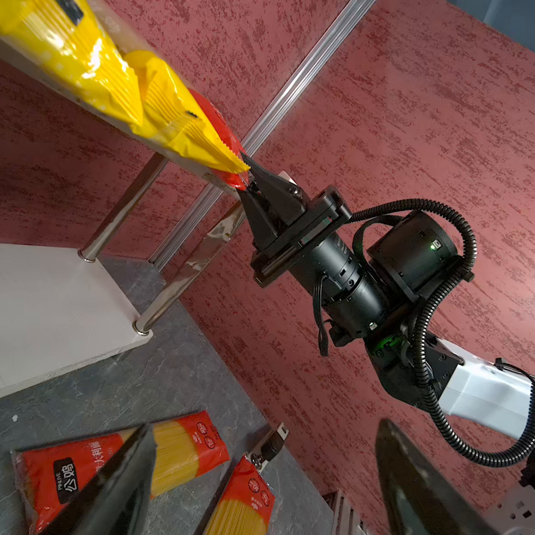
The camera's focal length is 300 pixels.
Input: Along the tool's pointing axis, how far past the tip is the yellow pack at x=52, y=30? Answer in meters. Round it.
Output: 0.05 m
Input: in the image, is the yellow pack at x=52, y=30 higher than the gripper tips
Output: Yes
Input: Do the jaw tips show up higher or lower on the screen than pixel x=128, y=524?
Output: Higher
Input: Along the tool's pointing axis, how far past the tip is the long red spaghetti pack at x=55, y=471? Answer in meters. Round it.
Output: 0.13 m
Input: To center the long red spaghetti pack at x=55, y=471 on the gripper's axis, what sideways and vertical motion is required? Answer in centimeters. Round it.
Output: Left: 21 cm, then down: 23 cm
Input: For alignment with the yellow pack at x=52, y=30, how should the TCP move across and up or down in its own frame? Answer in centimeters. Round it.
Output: Left: 6 cm, then up: 11 cm
